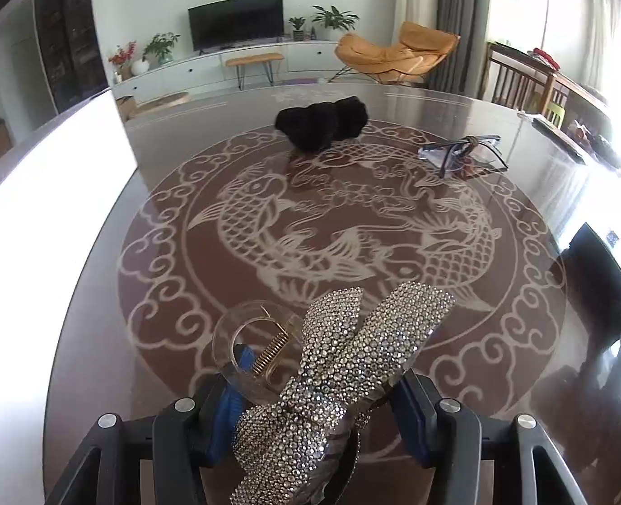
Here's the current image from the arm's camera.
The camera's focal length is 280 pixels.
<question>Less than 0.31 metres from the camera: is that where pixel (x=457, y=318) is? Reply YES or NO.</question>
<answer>YES</answer>
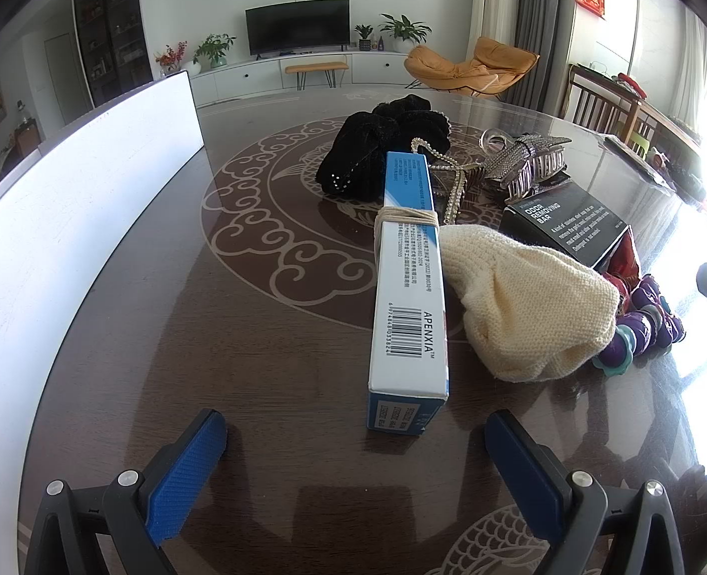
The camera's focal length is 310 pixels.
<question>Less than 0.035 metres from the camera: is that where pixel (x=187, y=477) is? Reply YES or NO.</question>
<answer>NO</answer>
